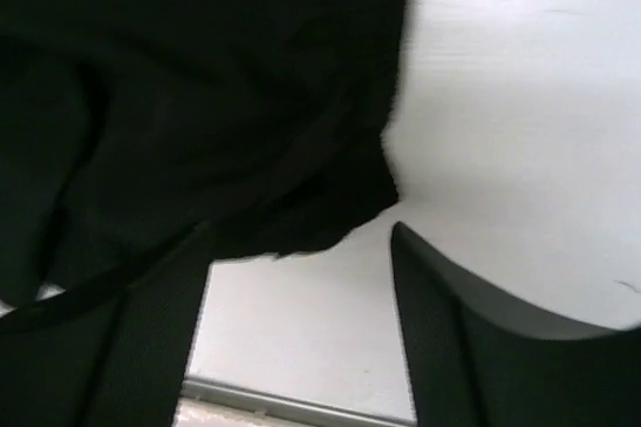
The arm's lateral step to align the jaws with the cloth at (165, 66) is 7.7 centimeters left.
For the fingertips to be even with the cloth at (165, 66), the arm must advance 12.2 centimeters.
